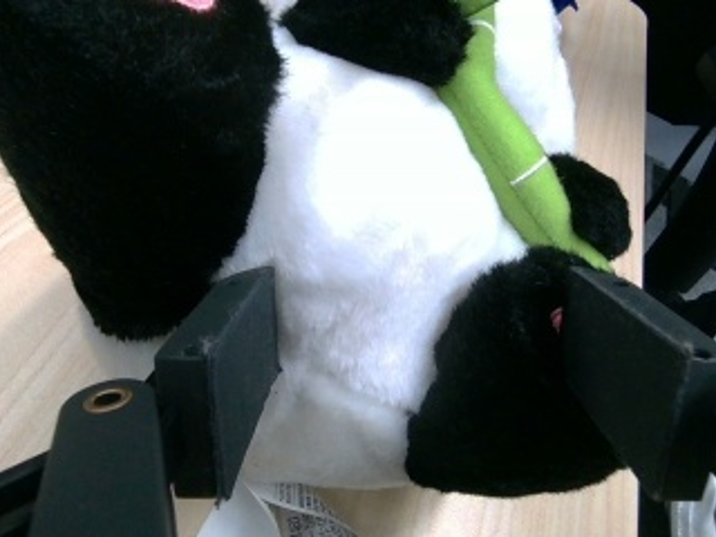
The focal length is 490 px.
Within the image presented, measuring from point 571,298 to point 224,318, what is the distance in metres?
0.062

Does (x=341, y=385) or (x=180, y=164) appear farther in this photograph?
(x=341, y=385)

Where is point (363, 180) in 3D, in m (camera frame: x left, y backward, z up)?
(-0.001, -0.099, 0.018)

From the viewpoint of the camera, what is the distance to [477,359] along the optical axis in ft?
0.328

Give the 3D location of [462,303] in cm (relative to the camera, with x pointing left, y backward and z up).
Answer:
(-2.3, -10.6, -0.8)

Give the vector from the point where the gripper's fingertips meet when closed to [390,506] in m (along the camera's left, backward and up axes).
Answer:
(0.003, -0.053, -0.074)

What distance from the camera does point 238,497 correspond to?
0.157m

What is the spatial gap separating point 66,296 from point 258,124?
5.09 inches

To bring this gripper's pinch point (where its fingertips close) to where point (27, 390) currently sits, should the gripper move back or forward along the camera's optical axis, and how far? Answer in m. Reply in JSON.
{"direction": "forward", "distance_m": 0.049}

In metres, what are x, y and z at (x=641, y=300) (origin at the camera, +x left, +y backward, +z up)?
(-0.045, -0.074, -0.005)

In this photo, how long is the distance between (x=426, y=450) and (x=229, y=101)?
84 millimetres

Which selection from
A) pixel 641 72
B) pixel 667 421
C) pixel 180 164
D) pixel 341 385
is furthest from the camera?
pixel 641 72

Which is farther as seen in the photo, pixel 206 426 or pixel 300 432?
pixel 300 432

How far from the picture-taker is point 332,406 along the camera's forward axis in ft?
0.361

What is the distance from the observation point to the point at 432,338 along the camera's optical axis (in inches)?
4.25

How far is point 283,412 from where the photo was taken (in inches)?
4.30

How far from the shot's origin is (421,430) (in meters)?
0.109

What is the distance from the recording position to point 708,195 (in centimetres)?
42.6

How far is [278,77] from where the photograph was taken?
9.9 cm

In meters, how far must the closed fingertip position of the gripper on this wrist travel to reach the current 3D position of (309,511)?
0.084

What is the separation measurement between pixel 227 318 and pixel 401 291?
0.140ft

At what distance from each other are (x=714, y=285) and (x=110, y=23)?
1.508 m

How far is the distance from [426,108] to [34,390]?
0.154m

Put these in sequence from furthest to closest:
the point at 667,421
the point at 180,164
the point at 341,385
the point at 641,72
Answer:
the point at 641,72
the point at 341,385
the point at 180,164
the point at 667,421

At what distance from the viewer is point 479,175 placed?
4.17 inches

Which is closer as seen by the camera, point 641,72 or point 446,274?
point 446,274

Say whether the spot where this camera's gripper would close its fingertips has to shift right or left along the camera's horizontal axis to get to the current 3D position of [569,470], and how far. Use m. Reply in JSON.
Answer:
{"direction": "right", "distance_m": 0.027}
